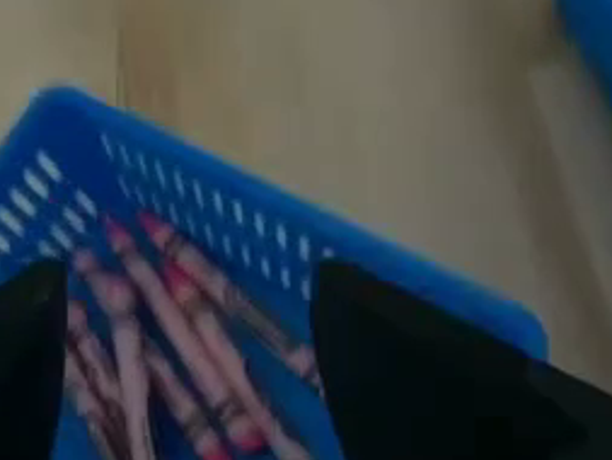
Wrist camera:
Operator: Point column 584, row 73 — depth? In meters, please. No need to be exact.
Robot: Maybe 0.27 m.
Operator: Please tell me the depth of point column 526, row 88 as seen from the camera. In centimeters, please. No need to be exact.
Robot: Around 27 cm.
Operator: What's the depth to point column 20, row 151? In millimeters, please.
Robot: Somewhere near 223 mm.
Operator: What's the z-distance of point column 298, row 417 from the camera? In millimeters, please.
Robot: That's 239 mm.
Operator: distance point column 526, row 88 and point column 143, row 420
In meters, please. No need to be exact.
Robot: Looks like 0.16 m.
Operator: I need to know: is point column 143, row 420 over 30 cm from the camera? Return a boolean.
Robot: False
